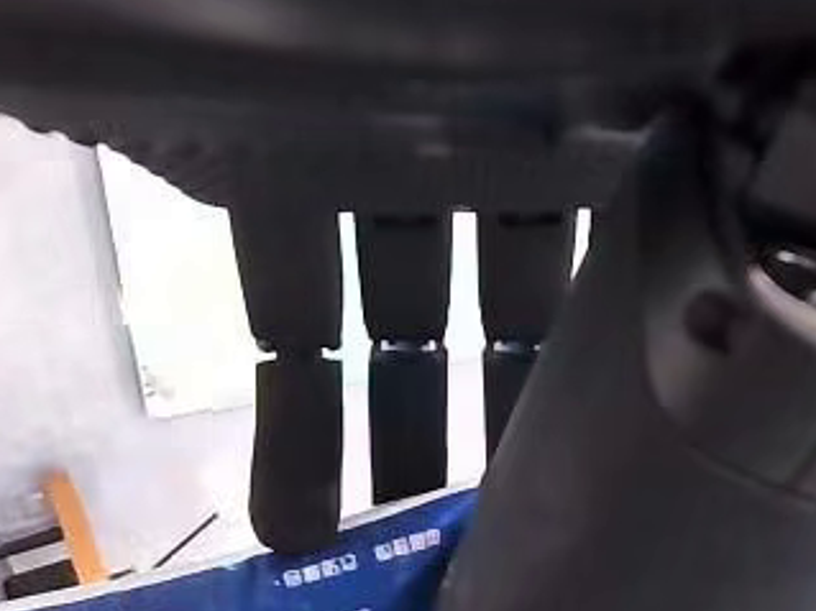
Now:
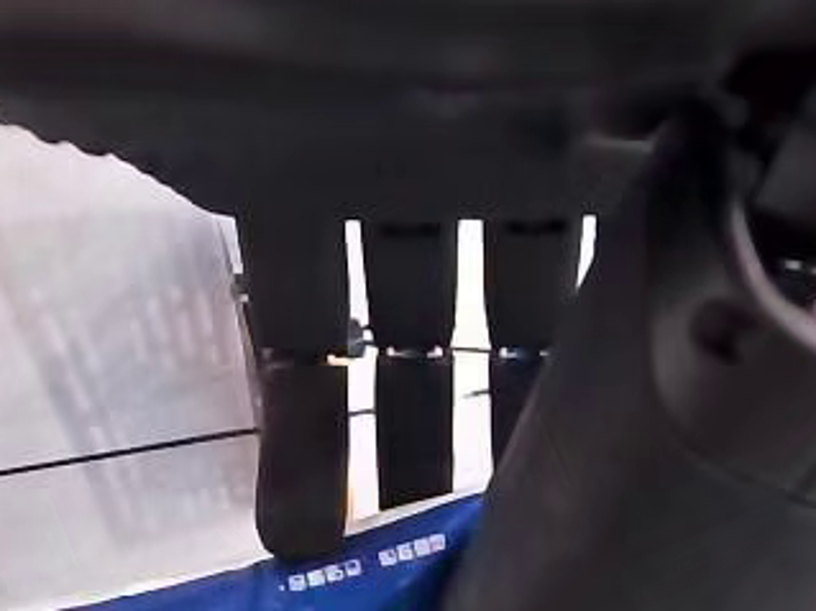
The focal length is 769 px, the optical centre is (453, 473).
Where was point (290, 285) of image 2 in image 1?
on the gripper
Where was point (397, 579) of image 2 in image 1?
on the gripper
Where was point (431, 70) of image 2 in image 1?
on the gripper
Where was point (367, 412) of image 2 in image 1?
moved
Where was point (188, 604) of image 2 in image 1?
on the gripper
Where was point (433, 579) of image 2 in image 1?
on the gripper
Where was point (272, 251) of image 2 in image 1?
on the gripper
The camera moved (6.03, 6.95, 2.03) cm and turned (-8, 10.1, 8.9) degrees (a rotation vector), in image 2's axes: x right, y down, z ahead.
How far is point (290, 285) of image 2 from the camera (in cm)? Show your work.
Same point in image 1: it moves with the camera, so can't triangulate
Depth by eye ~ 5.2 cm
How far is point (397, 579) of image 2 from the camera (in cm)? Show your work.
Same point in image 1: it moves with the camera, so can't triangulate
Depth by eye ~ 6.7 cm
